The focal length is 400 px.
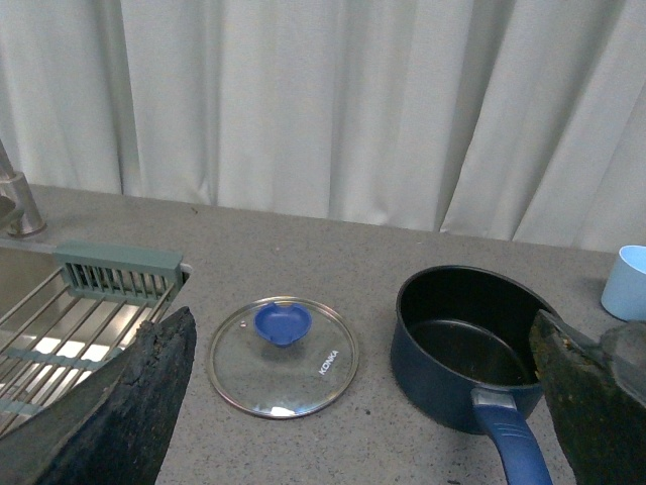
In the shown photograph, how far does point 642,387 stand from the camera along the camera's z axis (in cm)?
7.1

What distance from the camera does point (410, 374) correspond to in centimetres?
39.1

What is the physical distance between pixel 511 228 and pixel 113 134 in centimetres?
71.3

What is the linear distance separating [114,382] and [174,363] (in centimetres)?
1.6

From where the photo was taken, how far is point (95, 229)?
65.7 centimetres

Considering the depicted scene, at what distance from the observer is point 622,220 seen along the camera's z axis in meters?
0.656

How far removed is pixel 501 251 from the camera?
2.197 feet

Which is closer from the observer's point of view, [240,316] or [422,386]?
[422,386]

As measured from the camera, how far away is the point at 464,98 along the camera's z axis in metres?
0.587

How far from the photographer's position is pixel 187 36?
59.0 cm

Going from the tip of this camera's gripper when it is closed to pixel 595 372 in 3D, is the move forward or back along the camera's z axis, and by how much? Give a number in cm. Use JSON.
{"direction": "back", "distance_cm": 2.5}

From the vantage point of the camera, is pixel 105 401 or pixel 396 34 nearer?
pixel 105 401

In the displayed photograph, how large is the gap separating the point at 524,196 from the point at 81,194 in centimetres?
78.9

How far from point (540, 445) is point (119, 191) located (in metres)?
0.763

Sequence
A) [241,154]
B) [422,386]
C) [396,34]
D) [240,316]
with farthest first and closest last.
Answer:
1. [241,154]
2. [396,34]
3. [240,316]
4. [422,386]

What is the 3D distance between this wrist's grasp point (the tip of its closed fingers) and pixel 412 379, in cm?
31.7

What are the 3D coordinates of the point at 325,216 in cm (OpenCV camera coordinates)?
(0.5, -5.8, 72.3)

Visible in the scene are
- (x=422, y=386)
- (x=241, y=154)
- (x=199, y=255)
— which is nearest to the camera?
(x=422, y=386)

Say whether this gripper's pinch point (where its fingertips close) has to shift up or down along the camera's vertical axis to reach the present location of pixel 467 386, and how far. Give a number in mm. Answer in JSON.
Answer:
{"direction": "down", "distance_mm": 97}

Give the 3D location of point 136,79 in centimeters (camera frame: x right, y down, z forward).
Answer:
(-28.8, -26.3, 61.9)

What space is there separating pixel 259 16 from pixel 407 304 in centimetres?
43.9

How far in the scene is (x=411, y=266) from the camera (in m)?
0.618

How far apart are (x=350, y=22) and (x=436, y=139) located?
0.207m

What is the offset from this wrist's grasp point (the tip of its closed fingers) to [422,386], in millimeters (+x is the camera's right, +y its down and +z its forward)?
(84, 111, 277)

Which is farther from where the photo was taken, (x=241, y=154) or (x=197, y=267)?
(x=241, y=154)

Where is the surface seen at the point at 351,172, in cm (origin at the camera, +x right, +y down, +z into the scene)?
(4.9, -13.0, 67.8)

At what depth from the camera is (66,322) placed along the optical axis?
56.6 centimetres
